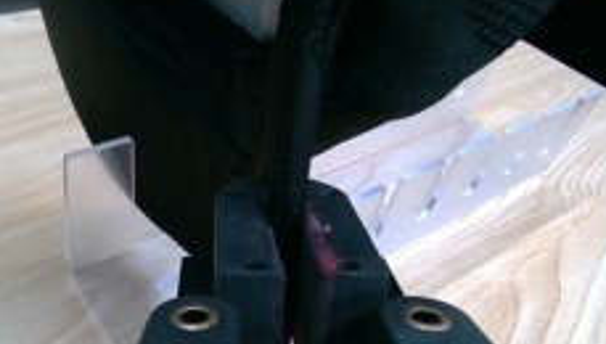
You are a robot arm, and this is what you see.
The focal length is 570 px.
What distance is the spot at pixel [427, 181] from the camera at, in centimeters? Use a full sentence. The spot at pixel [427, 181] lies at roughly 25.7 centimeters from the camera.
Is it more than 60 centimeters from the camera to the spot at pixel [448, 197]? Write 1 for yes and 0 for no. 0
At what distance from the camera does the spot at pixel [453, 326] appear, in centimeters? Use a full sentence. The camera is separated from the spot at pixel [453, 326] by 7.3 centimeters.
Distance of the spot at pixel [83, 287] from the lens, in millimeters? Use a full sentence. The spot at pixel [83, 287] has a depth from the camera of 229 millimeters.
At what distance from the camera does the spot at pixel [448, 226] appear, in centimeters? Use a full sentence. Relative to the camera, the spot at pixel [448, 226] sits at a depth of 32.5 centimeters.
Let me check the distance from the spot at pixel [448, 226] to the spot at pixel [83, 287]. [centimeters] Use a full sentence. The spot at pixel [448, 226] and the spot at pixel [83, 287] sit about 19.6 centimeters from each other.
